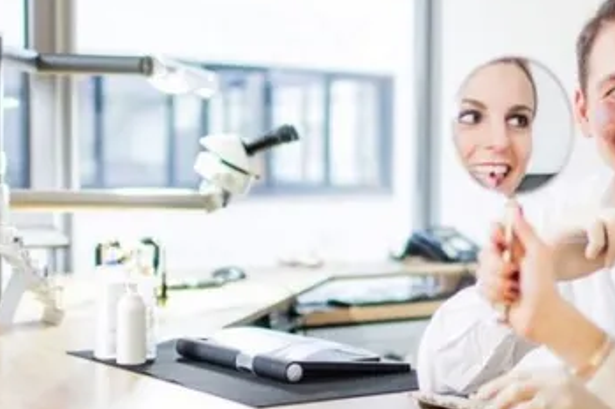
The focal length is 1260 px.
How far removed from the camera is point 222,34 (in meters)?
4.59

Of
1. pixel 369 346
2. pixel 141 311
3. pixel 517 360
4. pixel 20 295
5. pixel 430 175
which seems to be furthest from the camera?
pixel 430 175

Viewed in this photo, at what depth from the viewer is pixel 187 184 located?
4452 mm

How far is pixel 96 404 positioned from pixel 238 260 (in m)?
2.46

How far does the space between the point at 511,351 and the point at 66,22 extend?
7.93ft

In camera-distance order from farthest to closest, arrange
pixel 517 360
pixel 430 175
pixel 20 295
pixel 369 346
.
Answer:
pixel 430 175 → pixel 369 346 → pixel 20 295 → pixel 517 360

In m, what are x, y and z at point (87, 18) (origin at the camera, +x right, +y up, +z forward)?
(-0.68, 0.57, 4.01)

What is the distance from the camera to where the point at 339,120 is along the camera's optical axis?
16.0 ft

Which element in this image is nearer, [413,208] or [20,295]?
[20,295]

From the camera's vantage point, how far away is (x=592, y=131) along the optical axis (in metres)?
1.78

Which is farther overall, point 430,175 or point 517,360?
point 430,175

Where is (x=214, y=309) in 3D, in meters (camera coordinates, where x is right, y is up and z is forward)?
(-0.21, -0.24, 2.89)

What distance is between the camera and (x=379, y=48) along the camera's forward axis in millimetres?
4787

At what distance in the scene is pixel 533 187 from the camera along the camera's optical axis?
2.46 metres

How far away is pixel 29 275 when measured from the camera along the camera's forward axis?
2.69 m

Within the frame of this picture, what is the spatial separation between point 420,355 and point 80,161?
2305mm

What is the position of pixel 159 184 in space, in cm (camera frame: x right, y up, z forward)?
(-53, 7, 468)

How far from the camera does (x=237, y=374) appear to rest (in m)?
2.01

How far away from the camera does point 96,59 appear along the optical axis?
277 cm

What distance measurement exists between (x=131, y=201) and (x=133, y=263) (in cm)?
30

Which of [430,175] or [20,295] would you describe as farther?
[430,175]

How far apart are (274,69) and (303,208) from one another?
0.53 metres

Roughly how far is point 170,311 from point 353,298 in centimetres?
86
